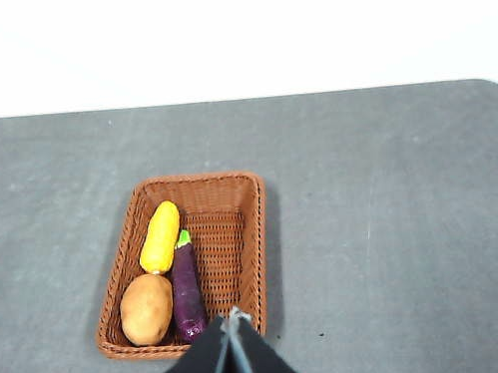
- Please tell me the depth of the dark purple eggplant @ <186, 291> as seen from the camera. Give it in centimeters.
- 54.8cm
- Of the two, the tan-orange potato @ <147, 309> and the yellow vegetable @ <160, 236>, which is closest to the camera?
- The tan-orange potato
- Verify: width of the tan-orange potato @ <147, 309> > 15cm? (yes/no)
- No
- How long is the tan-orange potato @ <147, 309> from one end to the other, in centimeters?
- 8.4cm
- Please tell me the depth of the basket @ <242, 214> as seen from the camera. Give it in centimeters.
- 67.2cm
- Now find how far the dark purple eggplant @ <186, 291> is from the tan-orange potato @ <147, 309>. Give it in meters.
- 0.059m
